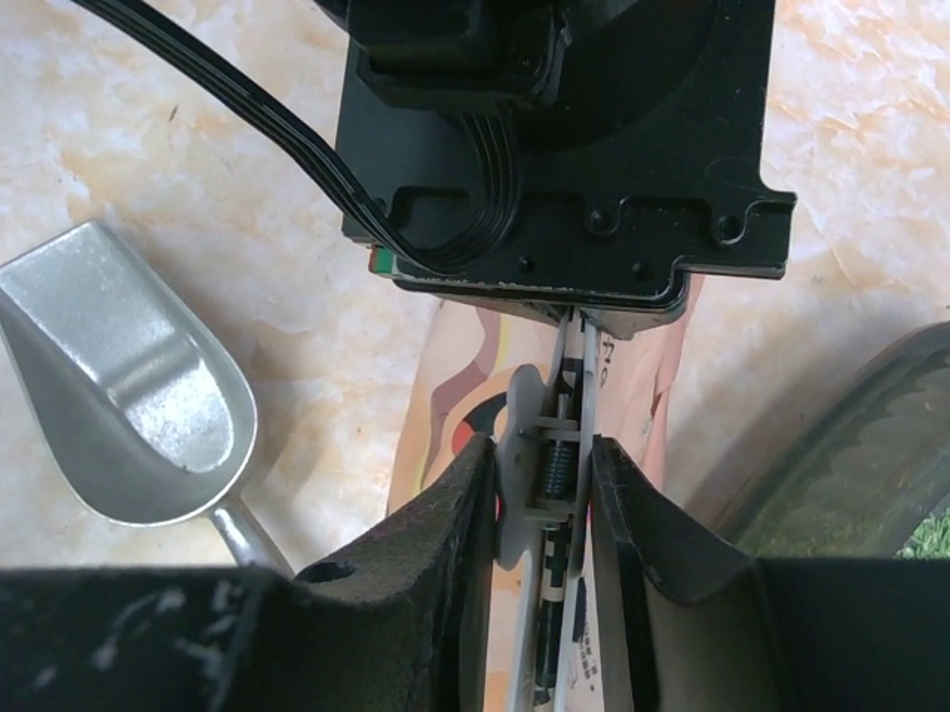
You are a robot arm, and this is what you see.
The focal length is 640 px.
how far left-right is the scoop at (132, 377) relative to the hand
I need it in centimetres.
Estimate: 20 cm left.

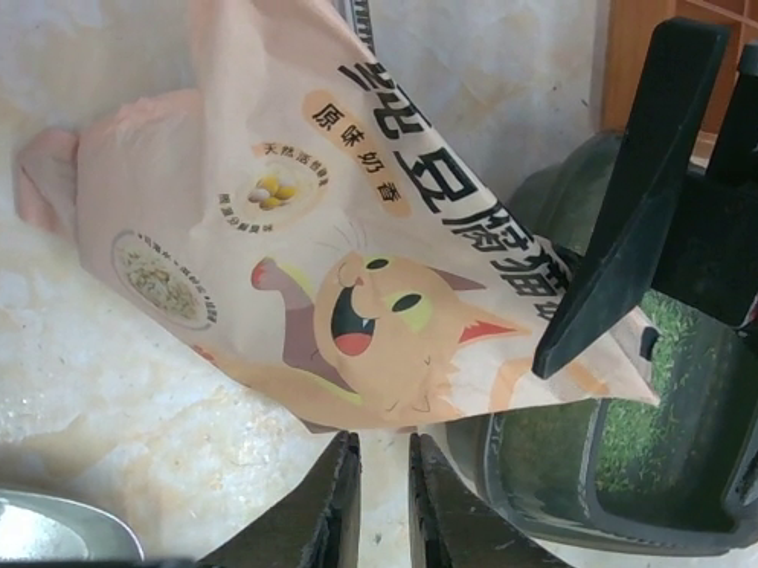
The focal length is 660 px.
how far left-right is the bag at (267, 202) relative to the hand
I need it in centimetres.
Estimate: 4 cm left.

